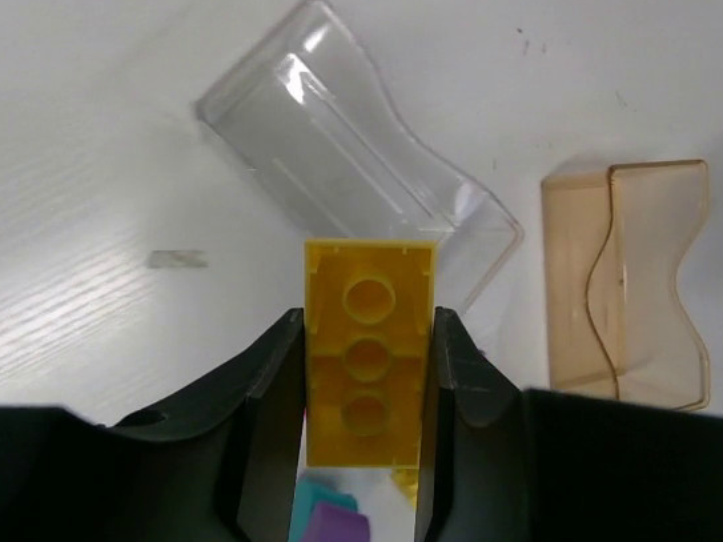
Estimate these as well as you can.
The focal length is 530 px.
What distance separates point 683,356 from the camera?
About 41 cm.

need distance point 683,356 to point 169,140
About 41 cm.

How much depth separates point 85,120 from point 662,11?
Point 662,11 is farther by 12 cm.

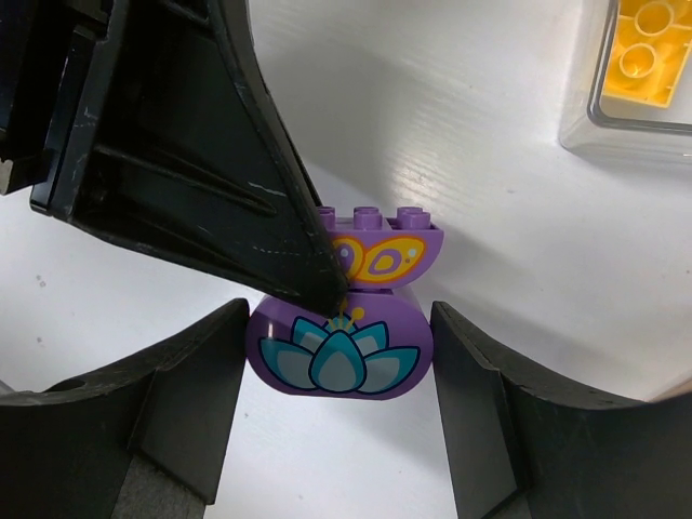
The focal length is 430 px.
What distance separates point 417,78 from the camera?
About 21 cm.

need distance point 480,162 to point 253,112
About 13 cm.

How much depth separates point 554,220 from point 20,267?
Point 20,267 is farther by 8 cm.

